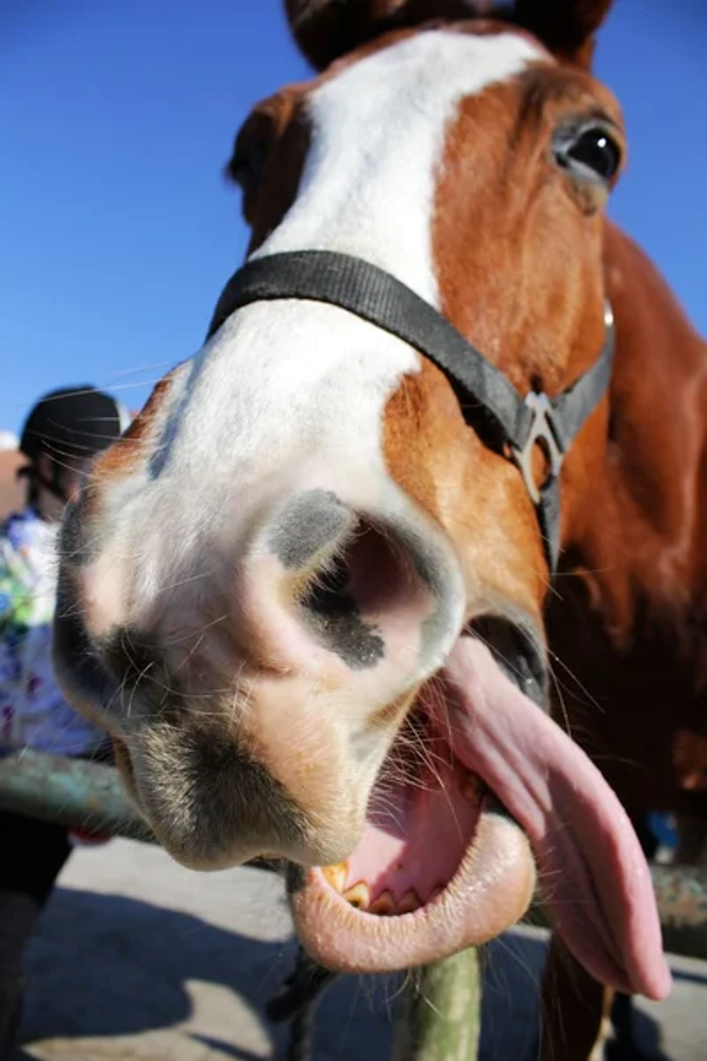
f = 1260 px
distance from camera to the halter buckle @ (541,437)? It's roughly 0.692 meters from the lens.
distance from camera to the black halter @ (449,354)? It's roughly 0.591 meters from the lens.
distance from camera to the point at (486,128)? It's roughly 0.677 meters from the lens.
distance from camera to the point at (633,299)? It's roughly 0.933 meters from the lens.
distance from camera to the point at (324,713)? It's roughly 0.456 meters from the lens.
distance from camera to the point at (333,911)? It's roughly 0.523 meters from the lens.
